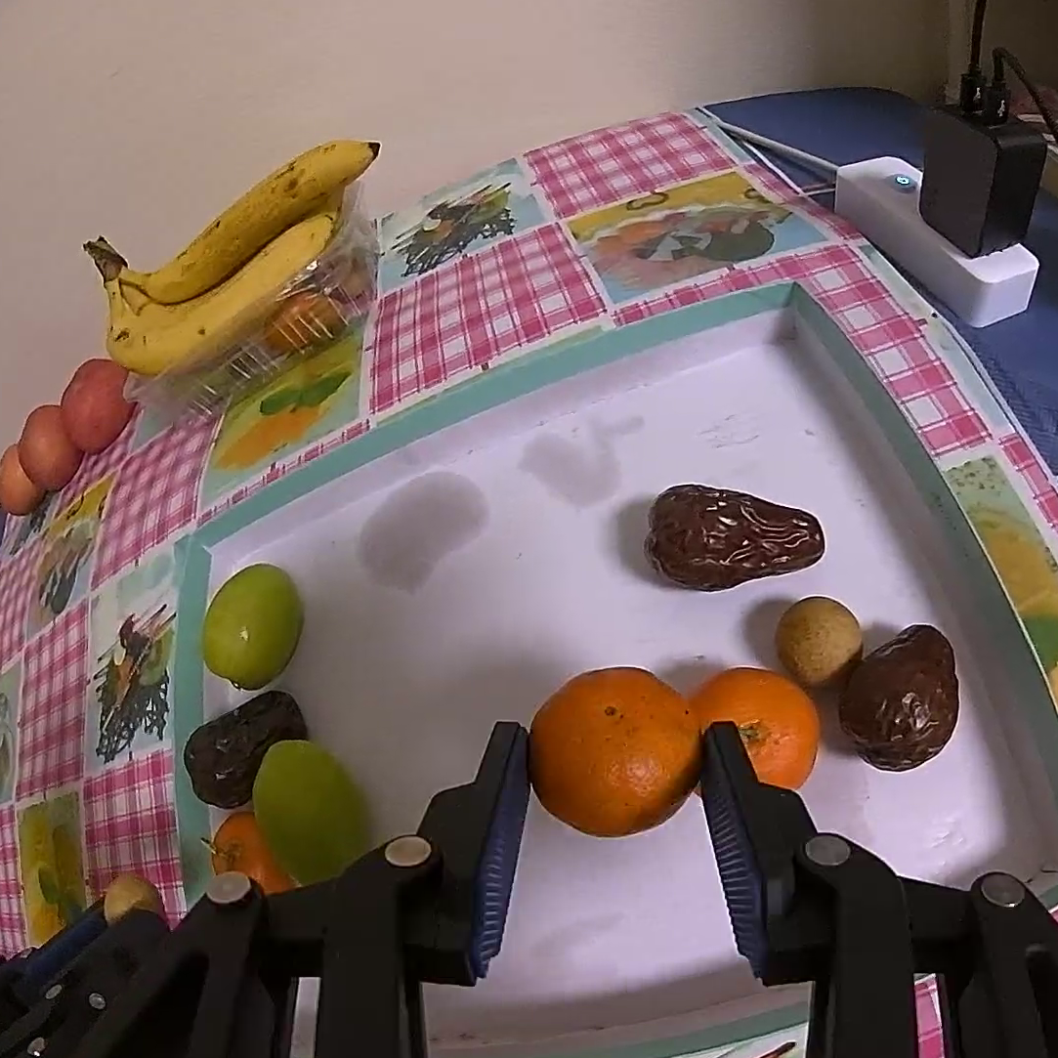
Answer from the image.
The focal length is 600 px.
Longest side of the wrinkled dark brown fruit seen at (711, 537) — how long? Answer in a sentence.
=> The overall length of the wrinkled dark brown fruit seen at (711, 537) works out to 2.1 in.
Depth check: which is nearer the camera, the power strip seen at (874, 193) or the small tan fruit seen at (815, 635)? Answer in a sentence.
=> Between the power strip seen at (874, 193) and the small tan fruit seen at (815, 635), the one that comes first in depth is the small tan fruit.
depth from camera for the wrinkled dark brown fruit seen at (711, 537)
Answer in a sentence.
=> The wrinkled dark brown fruit seen at (711, 537) has a depth from the camera of 6.7 in.
gripper aperture needed for the orange seen at (613, 744)? Answer in a sentence.
=> The orange seen at (613, 744) measures 1.2 in across.
Quick check: how far is the orange seen at (613, 744) from the wrinkled dark brown fruit seen at (711, 537)? Answer in a sentence.
=> The vector from the orange seen at (613, 744) to the wrinkled dark brown fruit seen at (711, 537) has a length of 3.3 in.
Would the wrinkled dark brown fruit seen at (711, 537) make it through a 0.5 in-wide passage? Reply YES or NO.
=> NO
distance from camera to the orange seen at (613, 744)? Answer in a sentence.
=> From where the picture was taken, the orange seen at (613, 744) is about 4.1 in away.
